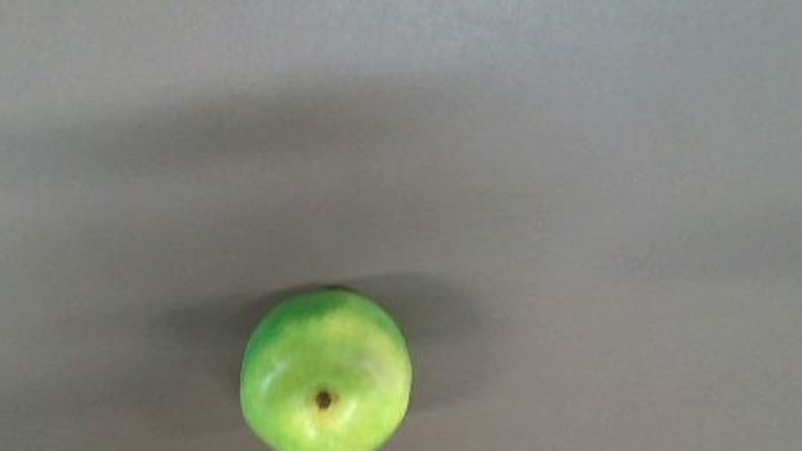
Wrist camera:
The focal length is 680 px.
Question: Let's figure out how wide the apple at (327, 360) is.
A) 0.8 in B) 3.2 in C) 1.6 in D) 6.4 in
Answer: B

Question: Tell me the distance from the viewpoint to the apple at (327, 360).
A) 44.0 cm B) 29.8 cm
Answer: B

